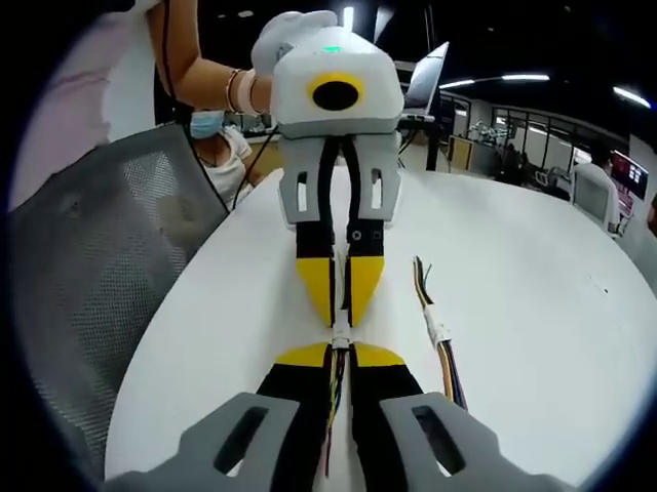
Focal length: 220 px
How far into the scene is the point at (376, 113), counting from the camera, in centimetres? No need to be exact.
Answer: 10 centimetres.
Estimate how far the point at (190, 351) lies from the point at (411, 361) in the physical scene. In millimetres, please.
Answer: 157 millimetres.
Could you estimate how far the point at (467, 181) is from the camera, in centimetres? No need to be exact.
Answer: 49 centimetres.
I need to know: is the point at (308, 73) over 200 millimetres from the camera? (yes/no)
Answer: No.
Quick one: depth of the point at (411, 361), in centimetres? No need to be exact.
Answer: 12 centimetres.
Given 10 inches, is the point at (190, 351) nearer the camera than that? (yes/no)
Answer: Yes.
